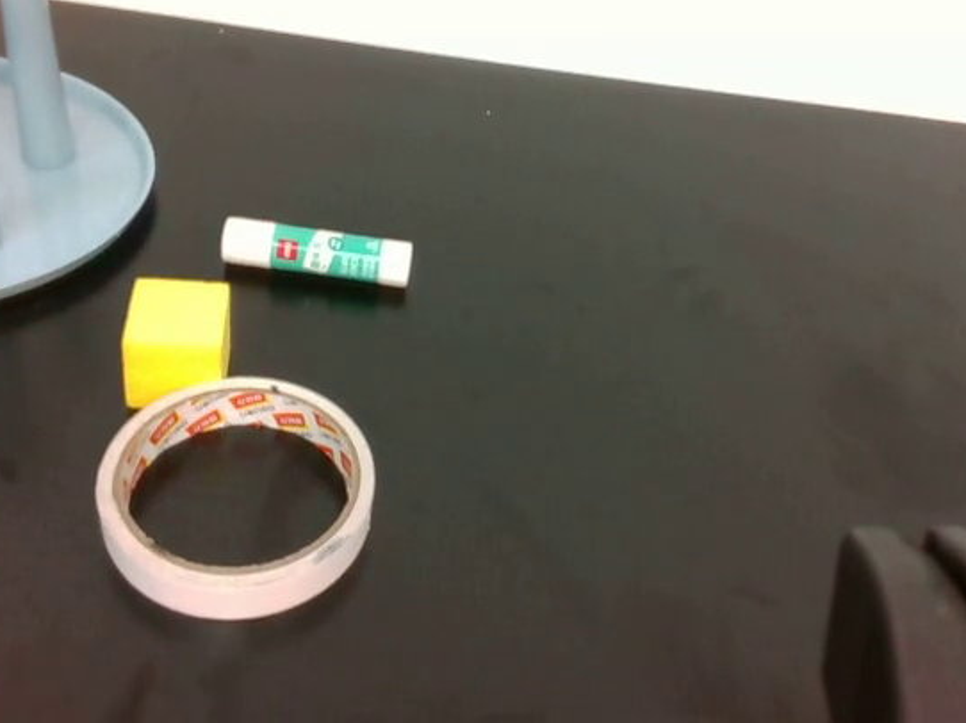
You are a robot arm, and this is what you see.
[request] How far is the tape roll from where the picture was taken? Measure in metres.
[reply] 0.343
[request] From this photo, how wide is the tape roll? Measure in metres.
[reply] 0.090
